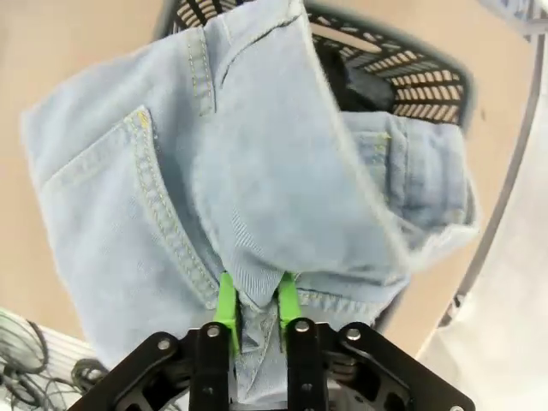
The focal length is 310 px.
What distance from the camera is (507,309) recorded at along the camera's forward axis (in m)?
1.112

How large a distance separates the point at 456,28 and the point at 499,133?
14.4cm

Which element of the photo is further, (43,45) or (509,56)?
(509,56)

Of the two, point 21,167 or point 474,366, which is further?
point 474,366

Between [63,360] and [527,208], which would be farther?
[527,208]

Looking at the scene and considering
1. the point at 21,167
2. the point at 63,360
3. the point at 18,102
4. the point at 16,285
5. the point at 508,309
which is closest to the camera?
the point at 18,102

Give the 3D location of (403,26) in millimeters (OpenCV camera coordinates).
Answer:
(139, -198, 271)

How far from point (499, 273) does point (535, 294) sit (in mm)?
258

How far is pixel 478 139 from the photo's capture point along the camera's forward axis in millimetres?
320

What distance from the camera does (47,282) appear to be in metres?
0.355

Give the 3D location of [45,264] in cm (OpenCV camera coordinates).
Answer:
(-31.4, 7.1, 34.5)

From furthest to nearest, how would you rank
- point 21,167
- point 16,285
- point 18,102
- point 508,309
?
point 508,309 → point 16,285 → point 21,167 → point 18,102

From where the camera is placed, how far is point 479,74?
290 mm

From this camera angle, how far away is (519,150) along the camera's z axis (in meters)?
1.214

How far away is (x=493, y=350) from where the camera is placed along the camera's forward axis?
3.620 ft

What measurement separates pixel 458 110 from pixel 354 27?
97 mm

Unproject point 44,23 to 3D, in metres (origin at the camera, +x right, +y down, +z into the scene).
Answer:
(-0.266, -0.220, 0.240)

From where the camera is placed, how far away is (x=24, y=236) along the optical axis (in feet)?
1.079

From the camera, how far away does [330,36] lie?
0.679 ft

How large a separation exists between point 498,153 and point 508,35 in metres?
0.163

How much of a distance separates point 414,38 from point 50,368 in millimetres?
970

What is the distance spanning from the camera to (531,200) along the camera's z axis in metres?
1.113
